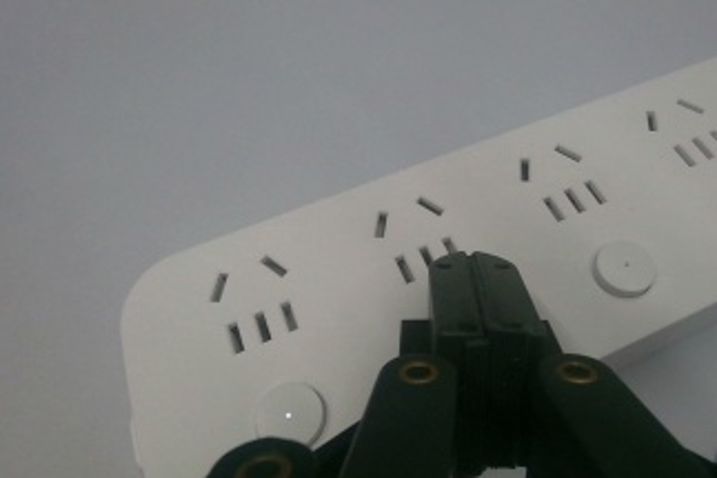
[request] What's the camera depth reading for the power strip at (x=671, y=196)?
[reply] About 12.7 cm.
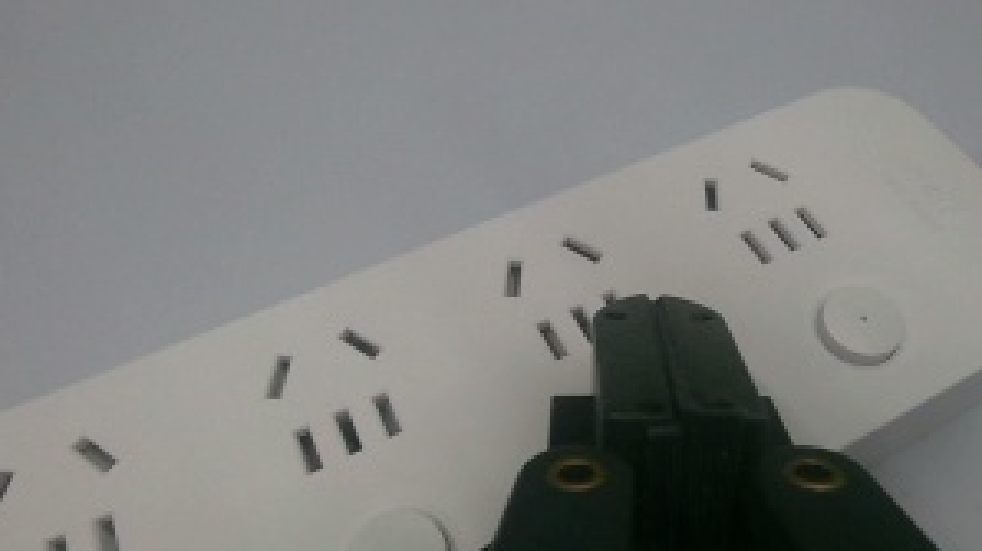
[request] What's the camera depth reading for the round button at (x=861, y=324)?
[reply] About 12.3 cm.
